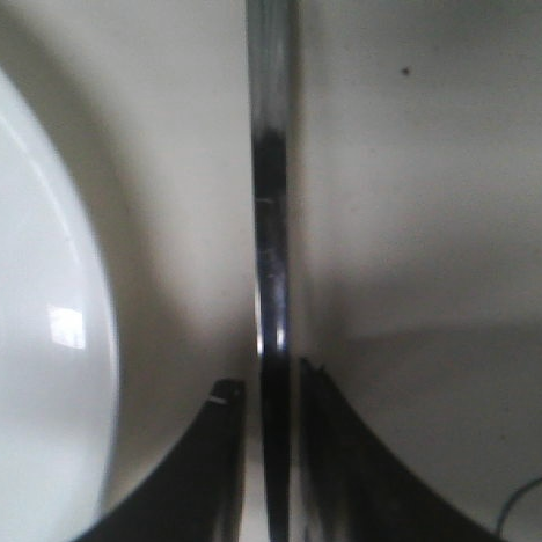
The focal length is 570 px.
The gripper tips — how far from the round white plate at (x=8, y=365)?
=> 2.6 in
